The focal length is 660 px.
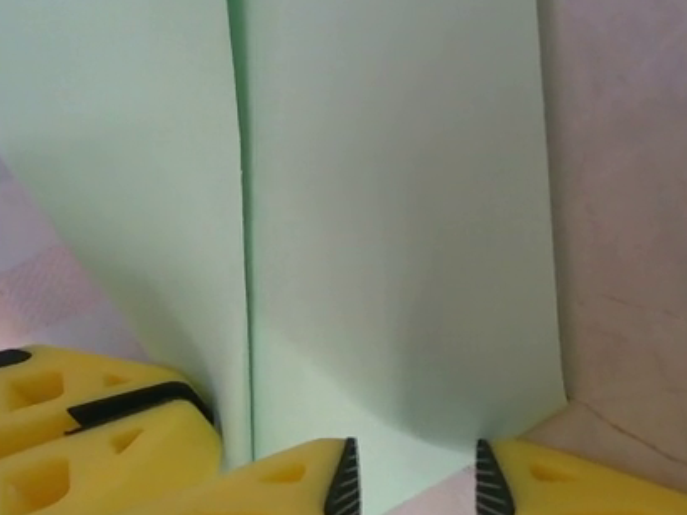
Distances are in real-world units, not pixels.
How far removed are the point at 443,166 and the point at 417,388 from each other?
0.036 m

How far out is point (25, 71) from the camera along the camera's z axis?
0.130 m

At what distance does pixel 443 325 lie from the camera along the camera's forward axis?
86mm

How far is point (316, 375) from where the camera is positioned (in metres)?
0.110

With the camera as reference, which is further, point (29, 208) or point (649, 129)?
point (29, 208)

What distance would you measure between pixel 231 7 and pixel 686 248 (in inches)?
2.47

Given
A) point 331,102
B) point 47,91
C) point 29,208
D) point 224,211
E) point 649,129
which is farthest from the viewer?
point 29,208

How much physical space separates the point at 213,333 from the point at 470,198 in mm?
68

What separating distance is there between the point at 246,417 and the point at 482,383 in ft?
0.199

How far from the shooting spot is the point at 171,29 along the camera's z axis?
96 millimetres

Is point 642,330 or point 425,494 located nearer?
point 642,330

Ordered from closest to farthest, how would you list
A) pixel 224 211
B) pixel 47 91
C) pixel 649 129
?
pixel 649 129, pixel 224 211, pixel 47 91

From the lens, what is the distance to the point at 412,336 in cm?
9.1

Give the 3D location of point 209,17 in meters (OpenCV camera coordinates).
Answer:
(-0.018, -0.033, 0.089)

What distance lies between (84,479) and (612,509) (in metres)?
0.083

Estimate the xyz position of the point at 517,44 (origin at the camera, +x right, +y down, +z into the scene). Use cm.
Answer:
(1.7, -2.1, 6.2)

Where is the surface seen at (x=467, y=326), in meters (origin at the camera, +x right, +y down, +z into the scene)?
(0.016, 0.009, 0.083)

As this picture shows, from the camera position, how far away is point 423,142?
0.246 ft

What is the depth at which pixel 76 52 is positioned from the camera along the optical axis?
0.115m

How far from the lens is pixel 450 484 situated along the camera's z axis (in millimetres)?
101

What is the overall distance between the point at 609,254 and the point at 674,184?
0.42 inches

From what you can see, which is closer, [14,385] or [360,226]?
[360,226]

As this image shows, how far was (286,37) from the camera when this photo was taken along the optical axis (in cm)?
8.2
